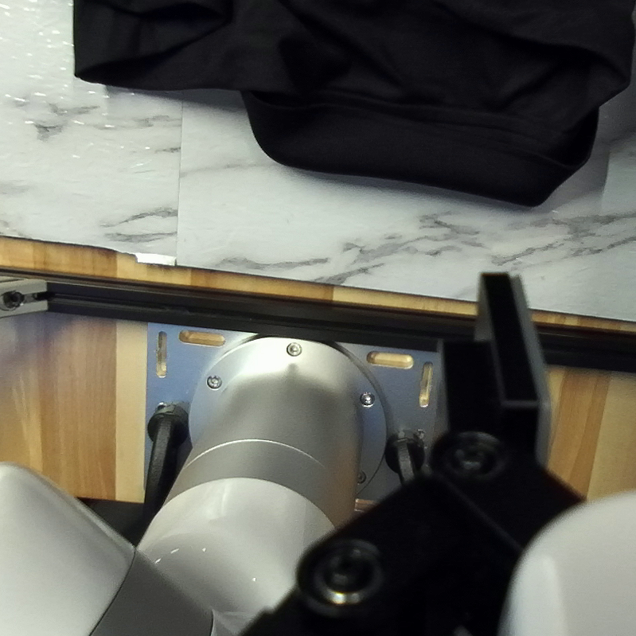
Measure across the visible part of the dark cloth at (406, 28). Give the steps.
Real size ~ 29.4 cm
Opposite edges: (74, 28), (633, 28)
Size in the image = 633 - 74 = 559 px
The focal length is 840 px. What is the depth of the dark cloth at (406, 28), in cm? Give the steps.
Depth = focal length * real size / size in the image = 840 * 29.4 / 559 = 44.2 cm
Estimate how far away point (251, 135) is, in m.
0.485
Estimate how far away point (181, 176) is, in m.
0.493
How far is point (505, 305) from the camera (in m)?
0.131
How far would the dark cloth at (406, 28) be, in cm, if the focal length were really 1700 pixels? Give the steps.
Depth = focal length * real size / size in the image = 1700 * 29.4 / 559 = 89.4 cm
